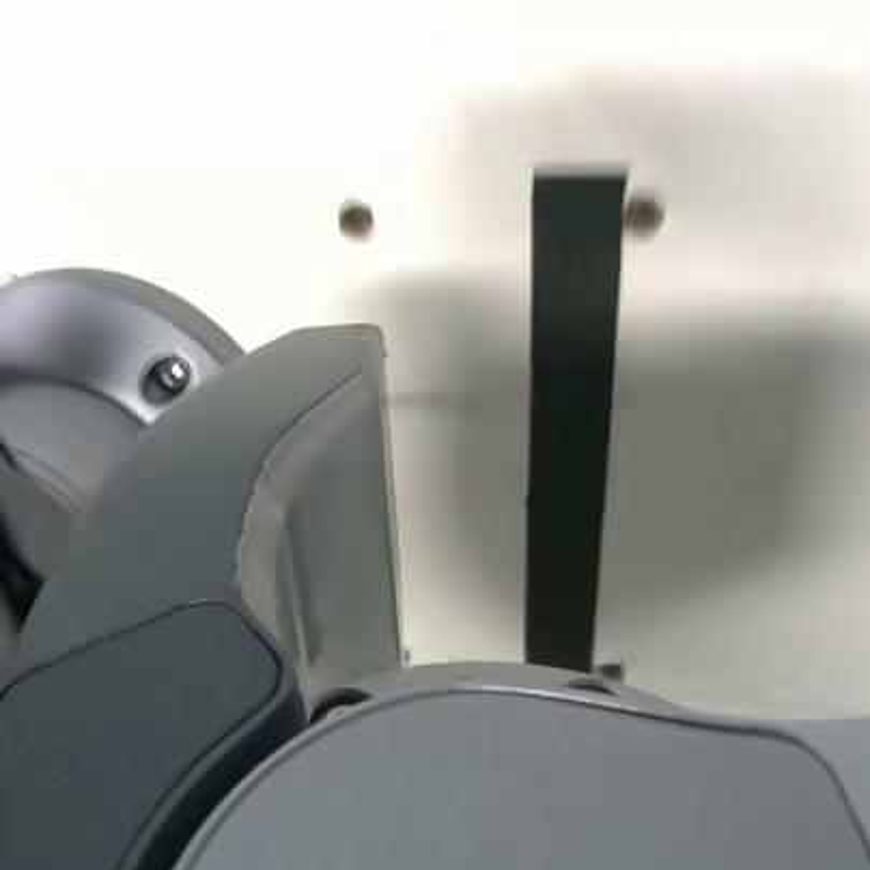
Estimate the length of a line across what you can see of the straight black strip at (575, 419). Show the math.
True span ≈ 1.9 cm
Edge pixels: (530, 418), (609, 420)
Span in the image = √((609 − 530)² + (420 − 418)²) = 79 px
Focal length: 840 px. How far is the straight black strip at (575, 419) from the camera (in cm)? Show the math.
Distance from the camera = focal length × true span / span in the image = 840 × 1.9 / 79 = 20.2 cm
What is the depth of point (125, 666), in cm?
7.1
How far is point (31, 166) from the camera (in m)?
0.207
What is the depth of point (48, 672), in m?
0.072
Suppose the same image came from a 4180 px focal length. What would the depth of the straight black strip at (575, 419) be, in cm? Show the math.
Distance from the camera = focal length × true span / span in the image = 4180 × 1.9 / 79 = 100.5 cm
